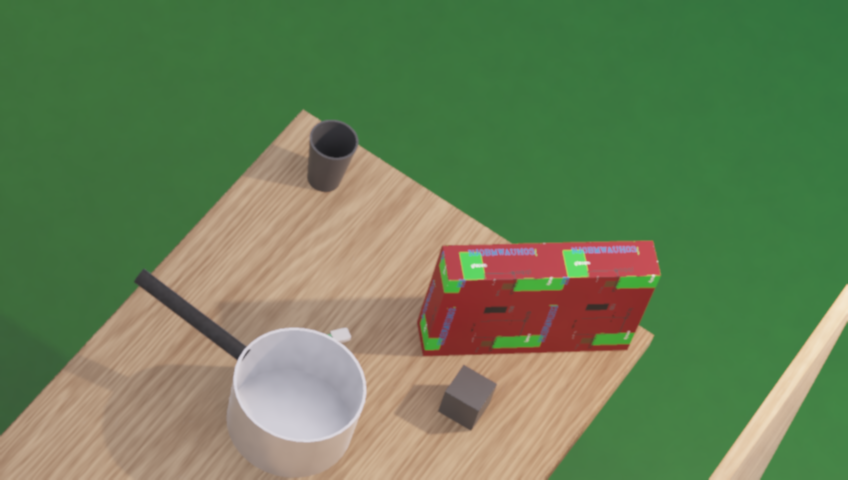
### From this vantage point, how far off is the box near 537,297, in m?
I'd say 3.7 m.

### Estimate the physical length of the cup near 330,154 from the picture. Measure in m.
Best guess, 0.1 m.

### Actual length of the box near 537,297, please. Measure in m.
Best guess, 0.3 m.

### I'm wondering whether the cube near 467,397 is less wide than 0.1 m. (yes/no)
Yes.

